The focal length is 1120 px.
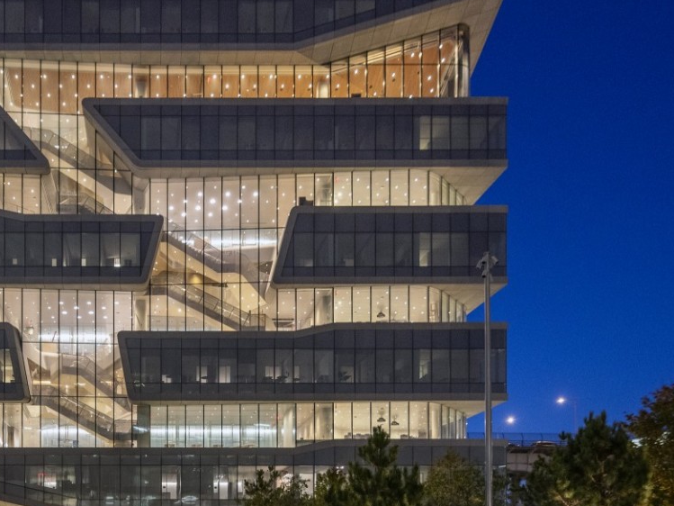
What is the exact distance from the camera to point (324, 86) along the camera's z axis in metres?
80.7

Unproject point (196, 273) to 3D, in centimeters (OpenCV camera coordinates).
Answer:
(-974, 138, 7678)

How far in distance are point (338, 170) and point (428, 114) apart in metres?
7.02

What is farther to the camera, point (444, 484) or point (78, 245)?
point (78, 245)

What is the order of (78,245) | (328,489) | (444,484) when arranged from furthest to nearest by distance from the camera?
(78,245) > (444,484) > (328,489)

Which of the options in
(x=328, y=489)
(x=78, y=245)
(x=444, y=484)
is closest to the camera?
(x=328, y=489)

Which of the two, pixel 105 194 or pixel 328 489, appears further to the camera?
pixel 105 194

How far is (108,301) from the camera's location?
74.4m

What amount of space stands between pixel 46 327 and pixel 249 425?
15.1 m

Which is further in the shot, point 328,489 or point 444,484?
point 444,484

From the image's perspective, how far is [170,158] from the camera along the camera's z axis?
74.6 meters

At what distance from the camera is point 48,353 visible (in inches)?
2873

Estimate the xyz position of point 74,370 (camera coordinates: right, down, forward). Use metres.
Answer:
(-17.63, 7.86, 73.29)

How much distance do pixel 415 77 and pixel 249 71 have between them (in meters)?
11.8

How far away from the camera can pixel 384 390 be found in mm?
72872

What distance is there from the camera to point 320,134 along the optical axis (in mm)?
76383

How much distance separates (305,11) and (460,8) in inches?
421

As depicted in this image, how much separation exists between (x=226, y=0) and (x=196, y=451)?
31.2m

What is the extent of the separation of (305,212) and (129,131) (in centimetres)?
1307

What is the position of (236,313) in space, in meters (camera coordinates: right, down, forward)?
(-6.97, 4.16, 76.61)

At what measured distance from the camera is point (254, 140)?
7580 centimetres

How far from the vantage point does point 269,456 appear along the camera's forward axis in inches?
2799

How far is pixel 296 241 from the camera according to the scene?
73.8m
